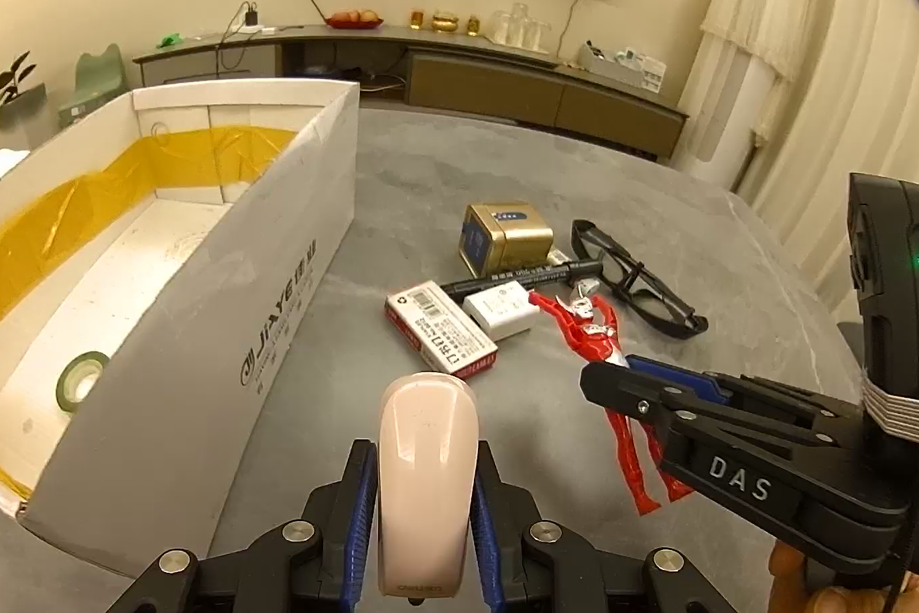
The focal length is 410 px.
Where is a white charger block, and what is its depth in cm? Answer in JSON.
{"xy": [505, 310], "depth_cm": 25.9}
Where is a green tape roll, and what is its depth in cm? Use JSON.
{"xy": [84, 371], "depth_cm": 20.9}
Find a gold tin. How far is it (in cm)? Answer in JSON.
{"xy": [501, 238], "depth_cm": 27.1}
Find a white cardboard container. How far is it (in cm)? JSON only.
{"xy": [196, 290], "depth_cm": 12.7}
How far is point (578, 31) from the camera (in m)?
1.35
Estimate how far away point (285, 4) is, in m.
1.25
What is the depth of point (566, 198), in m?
0.42
